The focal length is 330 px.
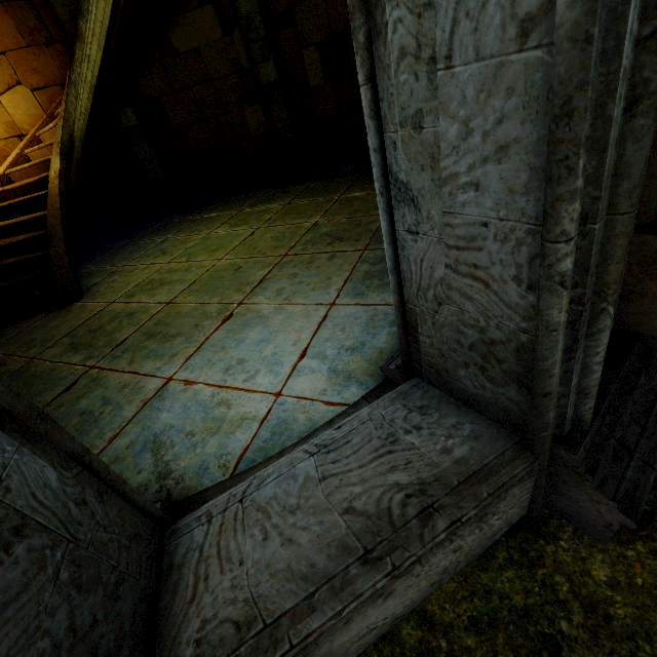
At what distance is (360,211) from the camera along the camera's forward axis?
16.4 feet

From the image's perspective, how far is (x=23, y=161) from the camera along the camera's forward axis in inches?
250

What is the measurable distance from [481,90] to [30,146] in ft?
29.0

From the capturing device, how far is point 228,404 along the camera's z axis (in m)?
2.41

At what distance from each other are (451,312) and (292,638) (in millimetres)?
1289

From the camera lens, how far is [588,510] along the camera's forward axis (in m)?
1.39

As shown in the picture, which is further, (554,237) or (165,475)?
(165,475)

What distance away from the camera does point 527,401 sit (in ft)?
4.20

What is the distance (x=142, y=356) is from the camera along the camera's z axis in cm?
324

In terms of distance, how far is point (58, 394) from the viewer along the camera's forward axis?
3066 mm

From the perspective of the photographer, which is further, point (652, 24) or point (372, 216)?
point (372, 216)

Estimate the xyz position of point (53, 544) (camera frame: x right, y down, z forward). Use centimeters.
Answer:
(-78, 62, 94)

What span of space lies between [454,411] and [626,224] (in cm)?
101

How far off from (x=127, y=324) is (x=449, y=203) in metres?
3.95

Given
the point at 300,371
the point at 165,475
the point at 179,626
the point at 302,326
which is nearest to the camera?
the point at 179,626

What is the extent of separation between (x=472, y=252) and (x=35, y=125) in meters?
9.37

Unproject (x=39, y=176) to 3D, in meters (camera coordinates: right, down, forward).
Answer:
(-4.81, -2.54, 5.46)

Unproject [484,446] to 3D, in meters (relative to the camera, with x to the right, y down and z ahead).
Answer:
(0.68, 0.51, 1.44)

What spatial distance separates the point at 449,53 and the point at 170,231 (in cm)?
722

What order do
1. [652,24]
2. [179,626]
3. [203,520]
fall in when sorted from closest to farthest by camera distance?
[652,24], [179,626], [203,520]

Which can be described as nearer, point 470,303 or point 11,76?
point 470,303

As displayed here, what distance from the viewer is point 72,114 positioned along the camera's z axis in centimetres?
509

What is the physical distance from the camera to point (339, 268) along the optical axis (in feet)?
12.1
